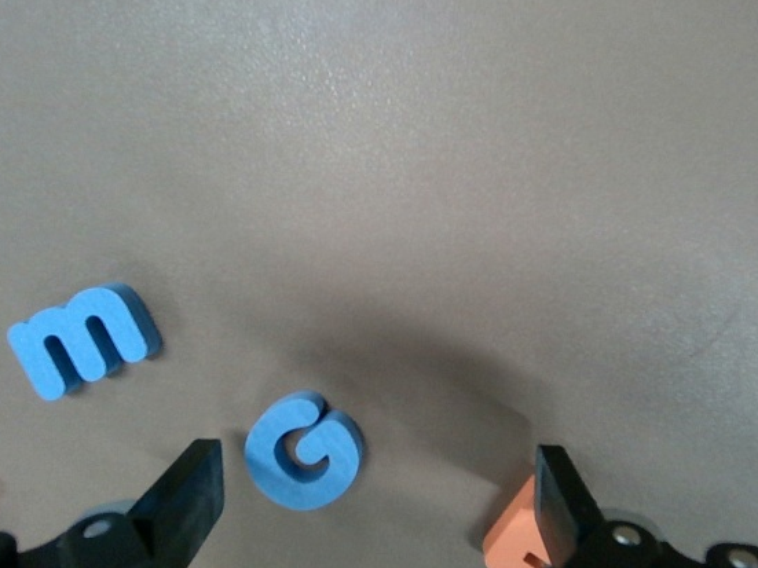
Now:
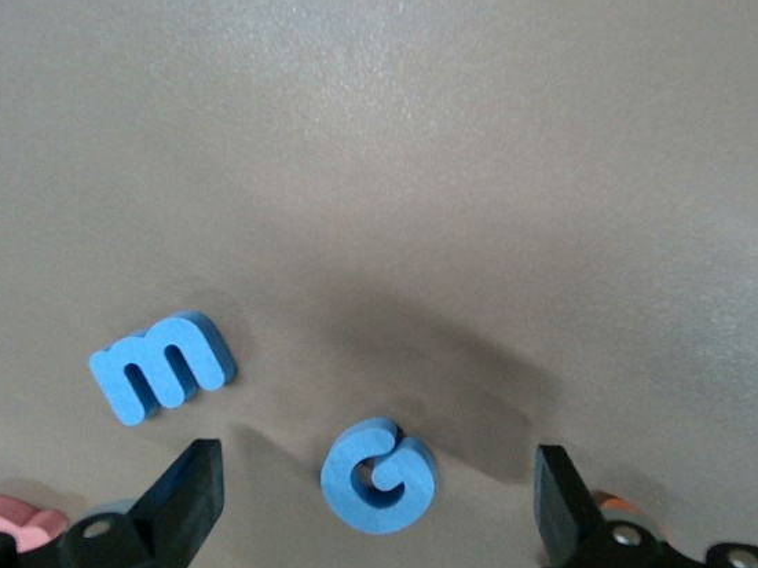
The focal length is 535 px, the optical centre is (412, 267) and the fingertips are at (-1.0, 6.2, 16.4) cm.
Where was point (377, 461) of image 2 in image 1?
[301, 434]
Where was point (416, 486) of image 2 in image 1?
[340, 459]
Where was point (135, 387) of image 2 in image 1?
[55, 360]
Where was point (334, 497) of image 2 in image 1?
[257, 470]
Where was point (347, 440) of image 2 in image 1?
[272, 412]
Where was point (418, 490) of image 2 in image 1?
[343, 464]
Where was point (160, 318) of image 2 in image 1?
[82, 289]
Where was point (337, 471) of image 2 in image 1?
[261, 443]
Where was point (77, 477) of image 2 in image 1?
out of view
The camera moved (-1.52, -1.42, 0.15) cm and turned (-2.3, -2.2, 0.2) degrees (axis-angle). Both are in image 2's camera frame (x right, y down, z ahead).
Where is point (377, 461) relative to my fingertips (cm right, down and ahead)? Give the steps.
In image 1: (301, 434)
Lens distortion: small
Without the rotation = (301, 434) rotated by (2.3, 2.2, -0.2) degrees = (324, 410)
Parallax in x = 324 - 377 = -53 px
Pixels from centre = 324 - 412 = -88 px
Depth = (focal length * move right - pixels from centre * move ahead) / parallax = (535 * (-1.52) - (-88) * 0.15) / (-53) = (-813.2 - (-13.2)) / (-53) = -800 / (-53) = 15.1 cm
Right of the camera = (x - centre x) * depth / focal length = (377 - 412) * 15.1 / 535 = -1.0 cm
Down from the camera = (y - centre y) * depth / focal length = (461 - 267) * 15.1 / 535 = 5.5 cm
From the fingertips = (right, down, depth) - fingertips = (-1.0, 5.5, 15.1) - (-1.0, 6.2, 16.4) = (0.0, -0.7, -1.3) cm
Between the fingers? yes
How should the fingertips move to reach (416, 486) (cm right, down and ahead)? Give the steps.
In image 1: (340, 459)
Lens distortion: small
Without the rotation = (340, 459) rotated by (2.3, 2.2, -0.2) degrees = (362, 435)
Parallax in x = 362 - 416 = -54 px
Pixels from centre = 362 - 412 = -50 px
Depth = (focal length * move right - pixels from centre * move ahead) / parallax = (535 * (-1.52) - (-50) * 0.15) / (-54) = (-813.2 - (-7.5)) / (-54) = -805.7 / (-54) = 14.9 cm
Right of the camera = (x - centre x) * depth / focal length = (416 - 412) * 14.9 / 535 = 0.1 cm
Down from the camera = (y - centre y) * depth / focal length = (486 - 267) * 14.9 / 535 = 6.1 cm
From the fingertips = (right, down, depth) - fingertips = (0.1, 6.1, 14.9) - (-1.0, 6.2, 16.4) = (1.1, -0.1, -1.5) cm
Between the fingers? yes
